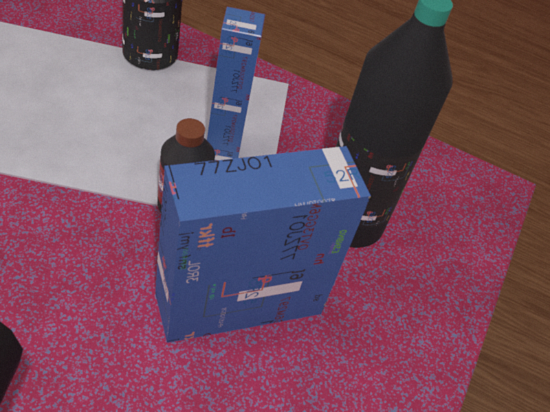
Question: Find the depth of the box seen at x=254, y=239. [inches] Reply in plain English.
Answer: 24.4 inches from the camera.

Question: depth of the bottle seen at x=397, y=110
[inches] Reply in plain English.
Answer: The camera is 26.6 inches from the bottle seen at x=397, y=110.

Question: Depth reading at the surface at x=132, y=361? [inches] Reply in plain English.
Answer: It's about 27.6 inches away.

Question: Order the surface at x=230, y=27 and the surface at x=355, y=13 by distance to the camera: which is closest? Reply in plain English.
Answer: The surface at x=230, y=27 sits closer.

